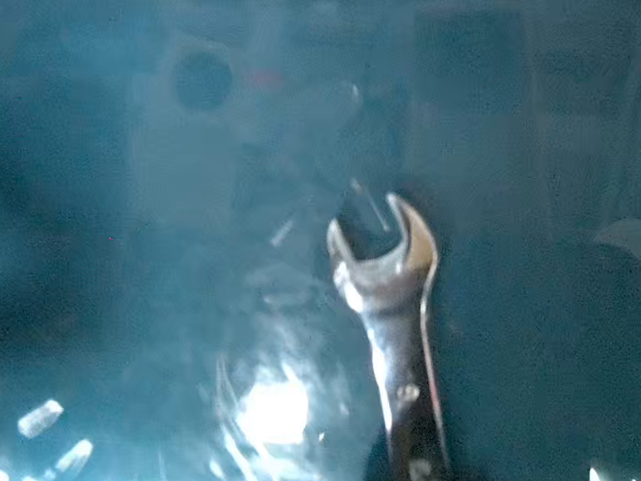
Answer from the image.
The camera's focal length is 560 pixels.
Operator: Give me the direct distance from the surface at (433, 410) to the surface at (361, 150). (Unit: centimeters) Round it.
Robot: 4 cm
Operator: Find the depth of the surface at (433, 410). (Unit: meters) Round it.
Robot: 0.09 m
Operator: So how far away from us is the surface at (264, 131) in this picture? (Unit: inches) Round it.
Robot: 3 in
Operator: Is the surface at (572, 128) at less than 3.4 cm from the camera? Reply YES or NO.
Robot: NO
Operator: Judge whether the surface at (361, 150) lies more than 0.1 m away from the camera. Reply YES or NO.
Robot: NO
